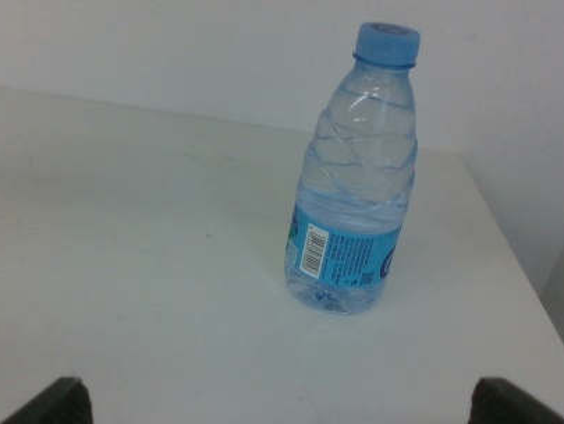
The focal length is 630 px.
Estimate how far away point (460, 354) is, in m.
0.377
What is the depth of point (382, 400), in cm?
33.6
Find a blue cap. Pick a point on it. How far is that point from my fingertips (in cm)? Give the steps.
Where the fingertips would meet: pixel (285, 417), depth: about 11.9 cm
Blue cap: pixel (387, 42), depth: about 30.6 cm
Ahead = object depth - fingertip depth = 30.6 - 11.9 = 18.7 cm
Right of the fingertips: about 6.0 cm
Down from the fingertips: about -13.2 cm
Straight-line distance = sqrt(ahead^2 + right^2 + down^2) = sqrt(18.7^2 + 6.0^2 + (-13.2)^2) = 23.7 cm
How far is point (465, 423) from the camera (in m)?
0.329
